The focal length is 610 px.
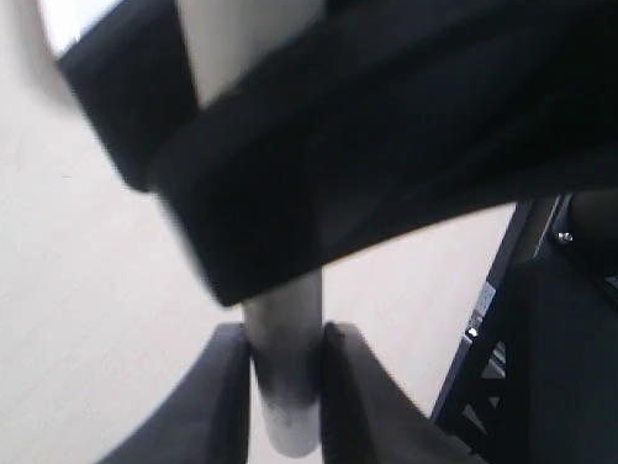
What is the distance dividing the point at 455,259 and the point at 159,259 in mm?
202

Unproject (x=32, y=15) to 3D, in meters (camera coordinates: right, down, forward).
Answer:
(-0.141, -0.110, 0.302)

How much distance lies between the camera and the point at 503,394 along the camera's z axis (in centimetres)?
45.9

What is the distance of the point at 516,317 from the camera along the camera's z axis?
0.430m

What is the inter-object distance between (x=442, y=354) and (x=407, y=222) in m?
0.321

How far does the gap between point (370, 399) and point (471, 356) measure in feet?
1.330

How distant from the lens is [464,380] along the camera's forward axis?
485mm

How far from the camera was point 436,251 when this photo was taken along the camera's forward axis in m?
0.401

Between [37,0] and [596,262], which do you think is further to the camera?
[596,262]

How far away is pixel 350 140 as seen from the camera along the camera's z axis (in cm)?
6.5

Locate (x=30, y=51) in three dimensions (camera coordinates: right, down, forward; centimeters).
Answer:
(-13.9, -9.0, 29.7)

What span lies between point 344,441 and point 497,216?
37.8cm

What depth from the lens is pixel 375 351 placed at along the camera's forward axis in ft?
1.166

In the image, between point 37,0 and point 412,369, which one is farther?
point 412,369

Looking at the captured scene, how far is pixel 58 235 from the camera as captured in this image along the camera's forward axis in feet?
0.921

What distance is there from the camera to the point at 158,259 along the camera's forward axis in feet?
0.993

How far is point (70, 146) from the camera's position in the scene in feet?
0.967

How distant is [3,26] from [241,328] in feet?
0.846

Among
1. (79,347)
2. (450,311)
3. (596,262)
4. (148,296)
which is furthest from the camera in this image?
(596,262)

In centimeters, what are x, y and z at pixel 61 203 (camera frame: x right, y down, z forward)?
(-11.8, -1.4, 28.5)

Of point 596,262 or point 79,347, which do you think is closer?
point 79,347

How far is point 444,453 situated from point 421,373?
11.85 inches

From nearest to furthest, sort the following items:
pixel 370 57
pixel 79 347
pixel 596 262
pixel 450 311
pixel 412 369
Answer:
pixel 370 57 < pixel 79 347 < pixel 412 369 < pixel 450 311 < pixel 596 262
